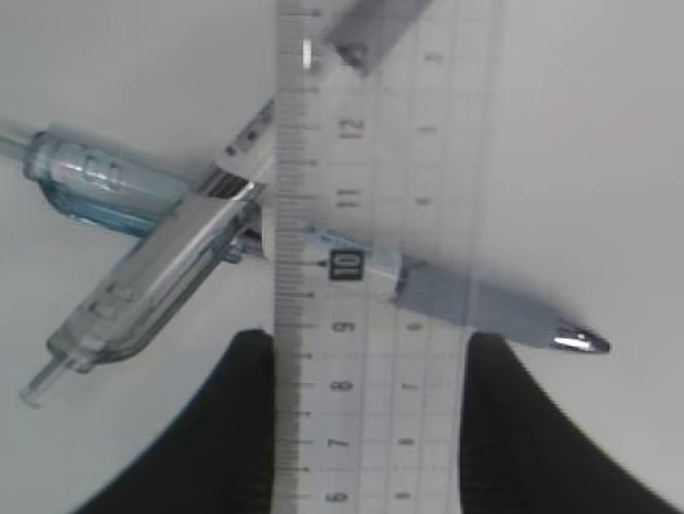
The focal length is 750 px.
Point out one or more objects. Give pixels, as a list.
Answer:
- clear plastic ruler [369, 156]

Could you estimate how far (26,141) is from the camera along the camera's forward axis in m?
0.17

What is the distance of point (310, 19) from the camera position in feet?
0.35

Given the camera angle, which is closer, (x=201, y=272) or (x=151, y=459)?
(x=151, y=459)

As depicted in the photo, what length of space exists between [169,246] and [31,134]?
43 mm

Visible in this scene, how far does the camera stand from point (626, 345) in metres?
0.19

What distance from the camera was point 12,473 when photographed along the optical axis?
7.33 inches

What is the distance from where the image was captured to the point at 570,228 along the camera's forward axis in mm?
180

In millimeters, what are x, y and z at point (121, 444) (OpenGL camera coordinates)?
(-53, -44, -186)

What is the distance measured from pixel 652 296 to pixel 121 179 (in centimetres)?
12.9

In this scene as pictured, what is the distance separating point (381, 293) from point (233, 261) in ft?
0.21

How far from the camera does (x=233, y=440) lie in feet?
0.29

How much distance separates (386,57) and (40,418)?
0.13 m

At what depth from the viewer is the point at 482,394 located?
0.10 meters

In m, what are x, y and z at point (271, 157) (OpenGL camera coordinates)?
(-0.014, 0.020, -0.153)

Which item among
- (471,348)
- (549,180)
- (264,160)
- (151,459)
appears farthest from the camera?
(549,180)

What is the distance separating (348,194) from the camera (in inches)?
4.44

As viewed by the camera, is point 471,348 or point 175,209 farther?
point 175,209
